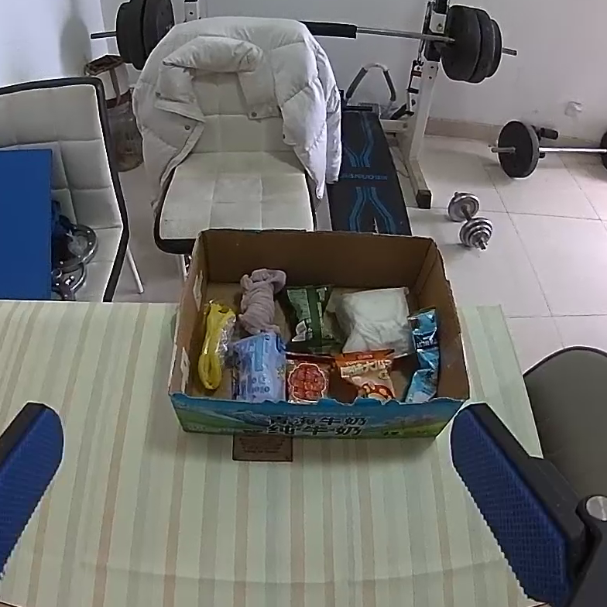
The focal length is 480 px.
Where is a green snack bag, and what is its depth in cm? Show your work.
Location: (311, 318)
Edges: (310, 286), (318, 353)
Size in the image = √((318 - 310)² + (353 - 286)²) = 67 px
True size ≈ 9.2 cm
Depth = focal length × true size / size in the image = 480 × 9.2 / 67 = 65.9 cm
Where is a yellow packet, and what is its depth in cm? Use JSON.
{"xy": [214, 353], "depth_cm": 57.3}
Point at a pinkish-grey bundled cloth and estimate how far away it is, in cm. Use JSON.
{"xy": [263, 300], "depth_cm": 62.7}
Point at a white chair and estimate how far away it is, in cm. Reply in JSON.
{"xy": [236, 198], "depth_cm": 129.5}
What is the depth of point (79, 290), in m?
1.088
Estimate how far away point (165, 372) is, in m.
0.615
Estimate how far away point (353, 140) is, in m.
1.862
